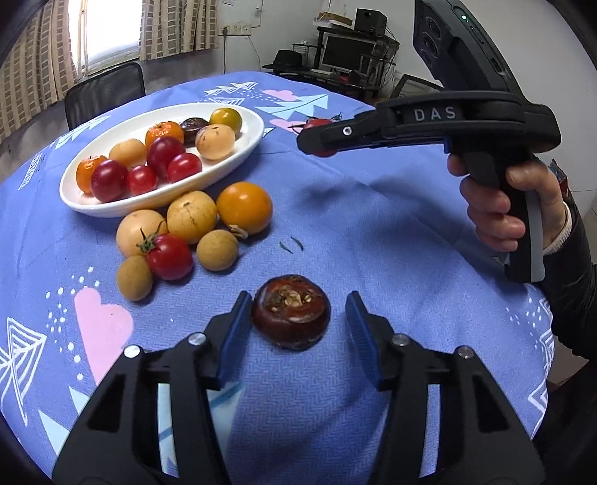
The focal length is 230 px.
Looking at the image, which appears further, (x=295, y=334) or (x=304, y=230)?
(x=304, y=230)

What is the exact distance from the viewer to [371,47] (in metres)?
1.107

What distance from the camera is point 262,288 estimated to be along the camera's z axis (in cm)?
12.0

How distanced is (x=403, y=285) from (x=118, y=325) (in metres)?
0.194

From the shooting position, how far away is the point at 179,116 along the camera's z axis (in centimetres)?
28.7

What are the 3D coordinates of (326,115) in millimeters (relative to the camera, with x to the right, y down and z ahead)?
(49, -211, 359)

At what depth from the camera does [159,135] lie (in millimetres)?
189

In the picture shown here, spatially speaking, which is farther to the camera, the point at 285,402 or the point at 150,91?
the point at 150,91

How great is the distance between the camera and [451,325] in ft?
0.400

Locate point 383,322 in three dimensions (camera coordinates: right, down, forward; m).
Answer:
(0.036, 0.036, 0.088)

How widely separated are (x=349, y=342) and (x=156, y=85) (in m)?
1.520

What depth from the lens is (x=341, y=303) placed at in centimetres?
13.7

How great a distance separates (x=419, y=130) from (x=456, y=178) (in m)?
0.257

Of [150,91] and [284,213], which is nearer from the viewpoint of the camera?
[284,213]

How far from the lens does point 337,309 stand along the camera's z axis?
134 mm

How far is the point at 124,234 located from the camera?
0.402 feet

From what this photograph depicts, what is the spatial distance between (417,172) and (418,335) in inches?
8.59
